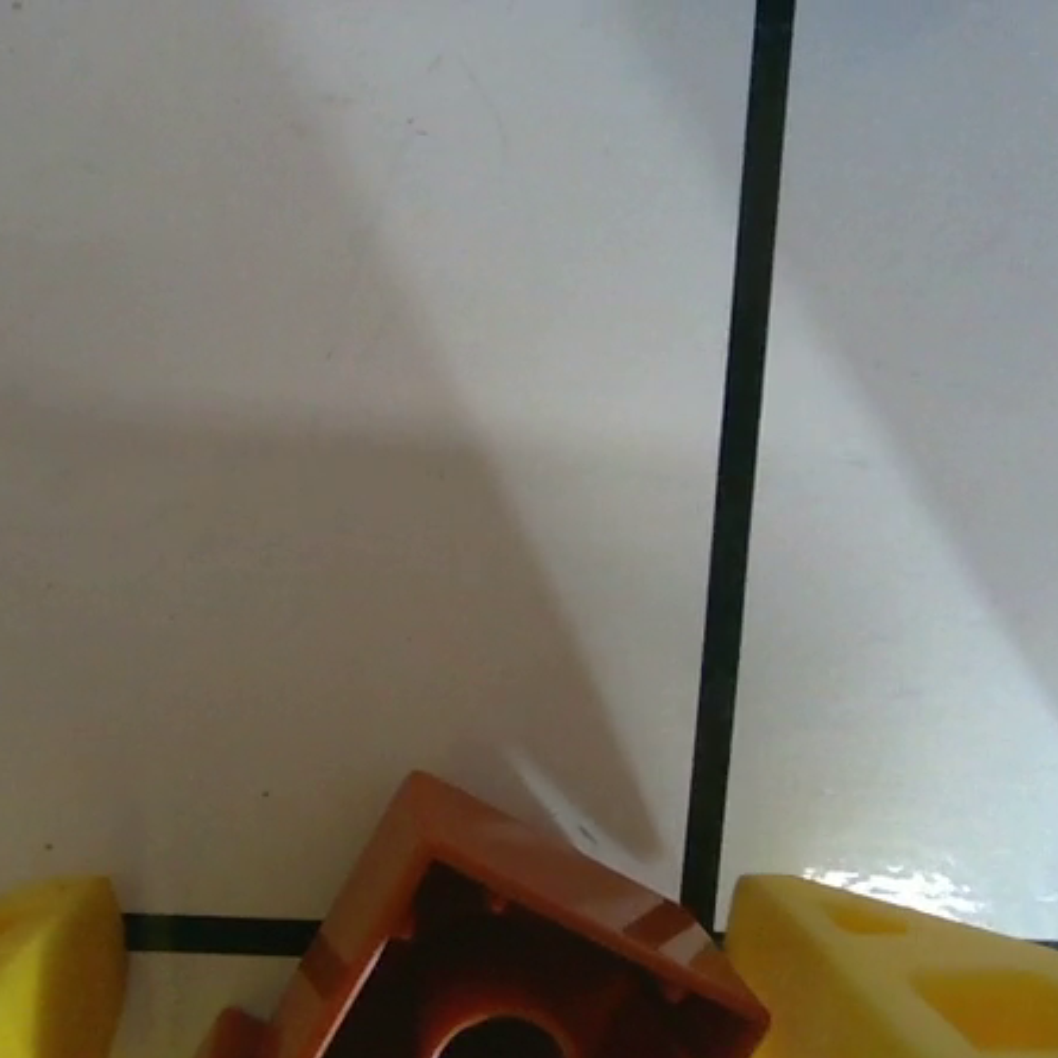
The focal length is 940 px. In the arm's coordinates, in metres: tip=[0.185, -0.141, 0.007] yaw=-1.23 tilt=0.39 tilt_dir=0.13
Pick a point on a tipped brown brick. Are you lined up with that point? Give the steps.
Tipped brown brick: at (495, 1002)
Where the gripper would land: (421, 918)
Error right in the image: about 0.003 m
Error up in the image: about 0.003 m
Image right, in the arm's axes = (cos(yaw), sin(yaw)) = (cos(-1.23), sin(-1.23)) = (0.334, -0.942)
Image up, in the arm's axes = (-sin(yaw), cos(yaw)) = (0.942, 0.334)
Move = error right * image right + error up * image up = 0.003 * (0.334, -0.942) + 0.003 * (0.942, 0.334) = (0.004, -0.002) m
Target = tip + move = (0.185, -0.141) + (0.004, -0.002) = (0.189, -0.143) m
Distance to move = sqrt(0.004^2 + (-0.002)^2) = 0.004 m
Lined up (within 0.02 m)? 0.004 < 0.02, so yes
